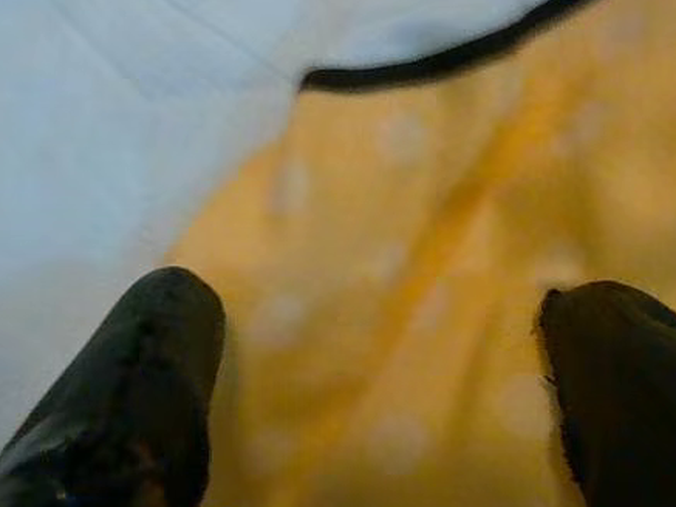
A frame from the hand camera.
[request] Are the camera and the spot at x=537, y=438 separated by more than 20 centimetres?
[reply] No.
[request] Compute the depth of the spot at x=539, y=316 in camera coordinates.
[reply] About 10.6 centimetres.
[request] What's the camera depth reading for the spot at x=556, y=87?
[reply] About 11.5 centimetres.
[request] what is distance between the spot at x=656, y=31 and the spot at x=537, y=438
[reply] About 7.4 centimetres.
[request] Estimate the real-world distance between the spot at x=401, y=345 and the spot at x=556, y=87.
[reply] About 5.5 centimetres.
